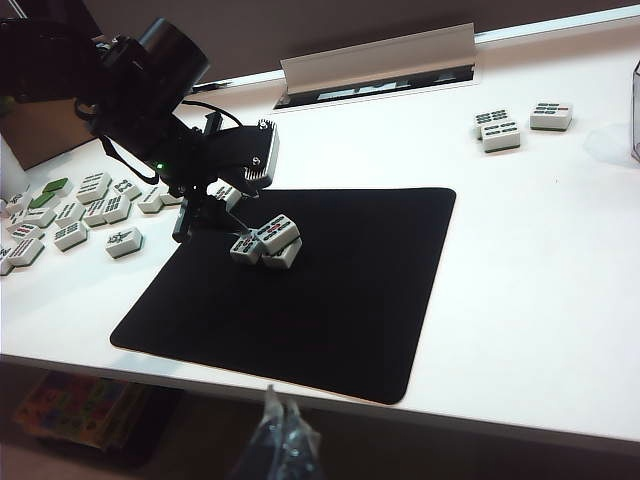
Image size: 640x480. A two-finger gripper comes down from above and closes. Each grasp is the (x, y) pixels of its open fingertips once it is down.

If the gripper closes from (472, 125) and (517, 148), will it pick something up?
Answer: Yes

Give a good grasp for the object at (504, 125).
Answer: [[470, 141], [522, 128]]

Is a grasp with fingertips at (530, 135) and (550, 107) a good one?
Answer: Yes

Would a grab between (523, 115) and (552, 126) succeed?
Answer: No

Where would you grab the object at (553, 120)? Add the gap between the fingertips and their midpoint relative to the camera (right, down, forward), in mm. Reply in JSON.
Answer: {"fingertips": [[527, 120], [576, 123]], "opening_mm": 59, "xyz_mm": [293, -152, 595]}

